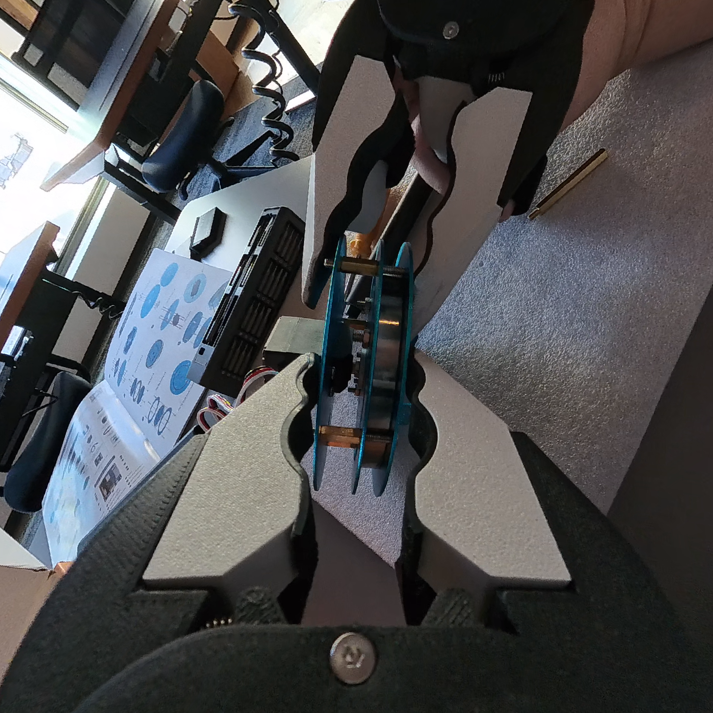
### camera to the surface at [229, 379] distance pls
[A] 33.1cm
[B] 15.7cm
A

### camera to the surface at [431, 416] distance pls
[A] 9.7cm
[B] 45.4cm
[C] 21.0cm
A

### camera to the surface at [601, 281] distance pls
[A] 18.8cm
[B] 29.5cm
A

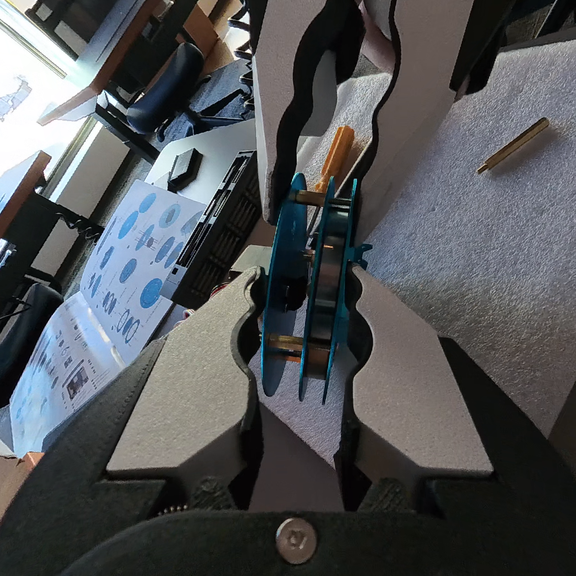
### camera to the surface at [565, 162] distance pls
[A] 41.8cm
[B] 8.8cm
[C] 4.0cm
[D] 19.2cm
D

### camera to the surface at [486, 173] distance pls
[A] 35.7cm
[B] 22.0cm
B

### camera to the surface at [467, 248] distance pls
[A] 41.1cm
[B] 20.5cm
[C] 82.3cm
B

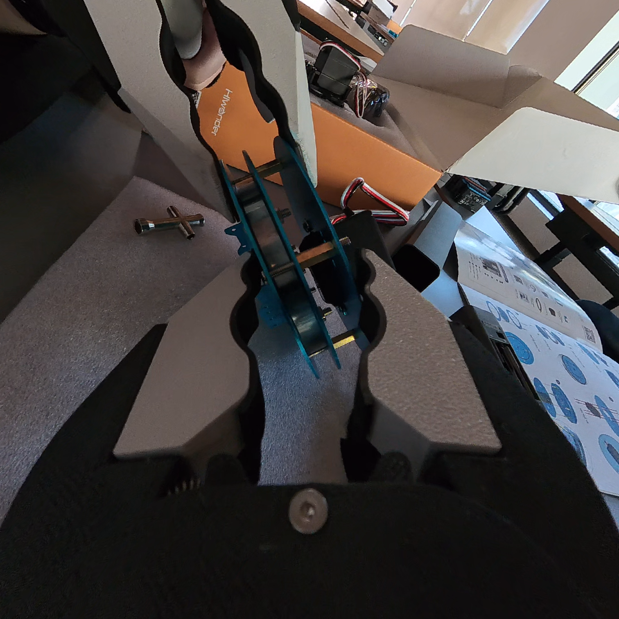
### camera to the surface at [220, 310] distance pls
[A] 6.9cm
[B] 9.8cm
[C] 4.9cm
B

### camera to the surface at [224, 393] distance pls
[A] 10.7cm
[B] 7.5cm
B

### camera to the surface at [534, 212] distance pls
[A] 198.7cm
[B] 335.0cm
B

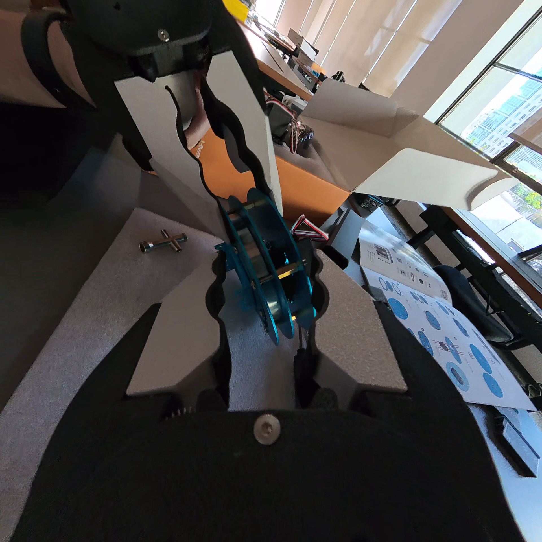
### camera to the surface at [65, 309] distance pls
[A] 30.8cm
[B] 15.2cm
B

### camera to the surface at [418, 249] distance pls
[A] 313.2cm
[B] 197.0cm
[C] 124.0cm
A

### camera to the surface at [381, 44] distance pls
[A] 186.8cm
[B] 452.5cm
[C] 290.8cm
B

